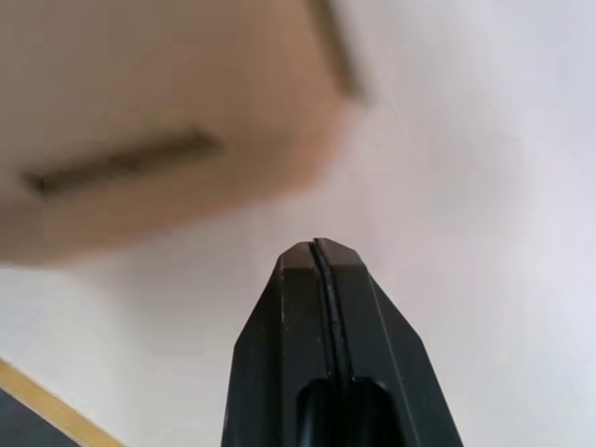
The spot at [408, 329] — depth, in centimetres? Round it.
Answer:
7 cm
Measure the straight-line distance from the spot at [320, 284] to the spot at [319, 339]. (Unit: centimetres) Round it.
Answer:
1 cm
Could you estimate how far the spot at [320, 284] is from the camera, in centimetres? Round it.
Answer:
7 cm
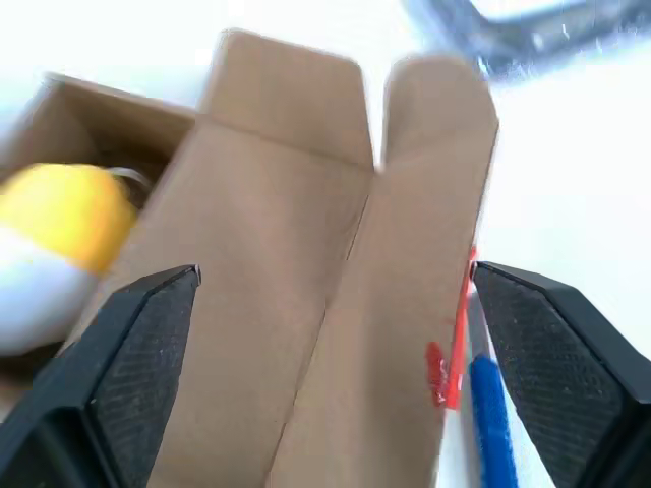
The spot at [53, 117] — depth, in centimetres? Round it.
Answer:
20 cm
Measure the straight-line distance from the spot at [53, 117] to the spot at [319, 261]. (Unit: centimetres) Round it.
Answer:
15 cm
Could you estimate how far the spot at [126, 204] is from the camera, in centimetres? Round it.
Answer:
19 cm
